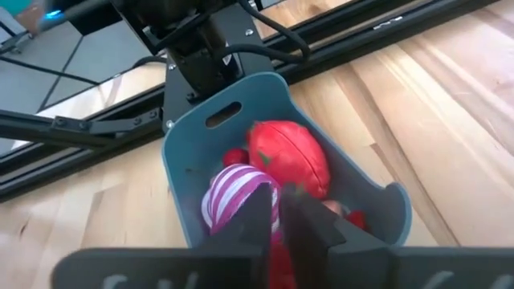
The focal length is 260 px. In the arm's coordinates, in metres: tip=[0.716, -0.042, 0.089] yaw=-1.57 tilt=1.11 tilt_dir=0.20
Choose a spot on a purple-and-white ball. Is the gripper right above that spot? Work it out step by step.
Purple-and-white ball: at (238, 180)
Spot straight below the gripper: (319, 254)
Error right in the picture ≈ -0.031 m
Error up in the picture ≈ 0.027 m
Picture right, in the arm's axes = (cos(yaw), sin(yaw)) = (cos(-1.57), sin(-1.57)) = (0.001, -1.000)
Picture up, in the arm's axes = (-sin(yaw), cos(yaw)) = (1.000, 0.001)
Move = error right × picture right + error up × picture up = -0.031 × (0.001, -1.000) + 0.027 × (1.000, 0.001) = (0.027, 0.031) m
Goal = tip + move = (0.716, -0.042) + (0.027, 0.031) = (0.743, -0.011) m
Distance to move = √(0.027² + 0.031²) = 0.041 m
Lined up (within 0.02 m)? 0.041 ≥ 0.02, so no
